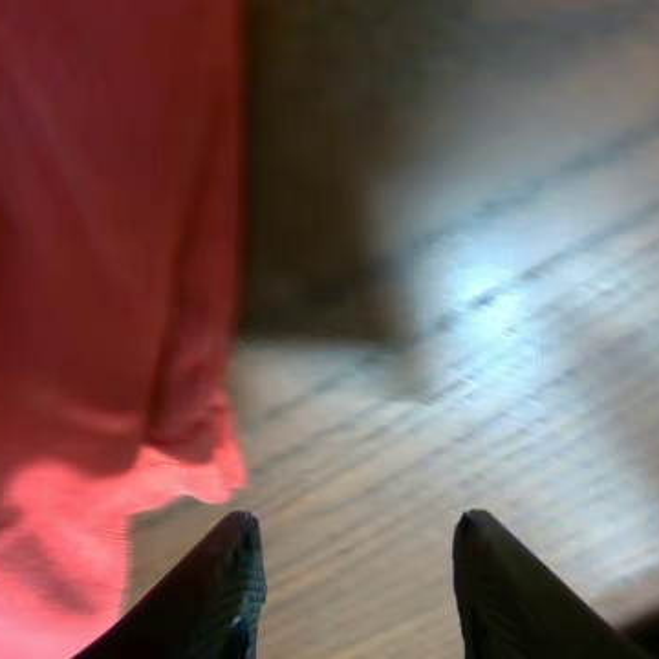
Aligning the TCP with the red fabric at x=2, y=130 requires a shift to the left.
